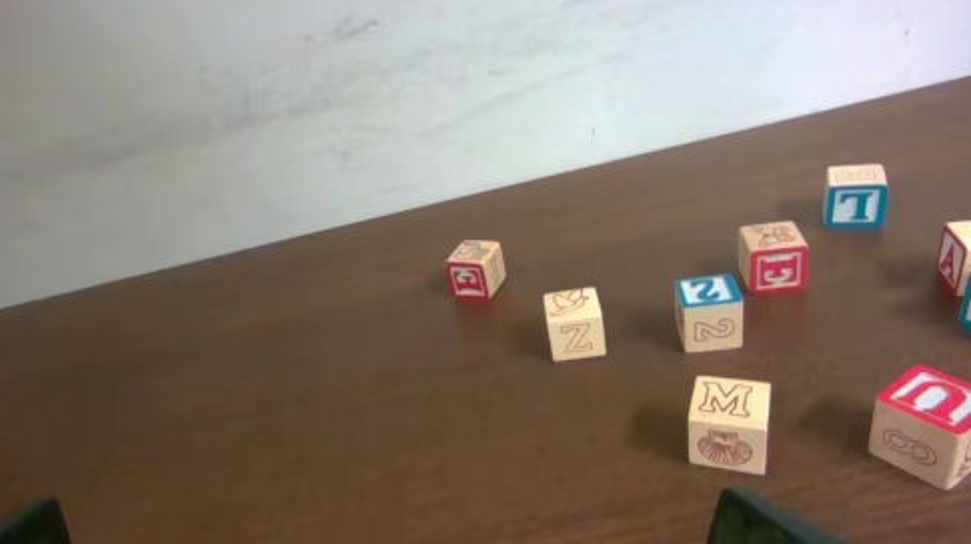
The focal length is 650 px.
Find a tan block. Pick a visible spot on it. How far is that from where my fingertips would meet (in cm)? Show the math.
Where the fingertips would meet: at (386, 527), depth ≈ 9.5 cm
Tan block: at (727, 417), depth ≈ 27.6 cm
Forward = object depth − fingertip depth = 27.6 − 9.5 = 18.1 cm
Right of the fingertips ≈ 14.4 cm
Down from the fingertips ≈ 1.7 cm
Distance = √(forward² + right² + down²) = √(18.1² + 14.4² + 1.7²) = 23.2 cm
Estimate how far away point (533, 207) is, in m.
0.56
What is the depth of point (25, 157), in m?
0.60
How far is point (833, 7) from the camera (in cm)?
53.3
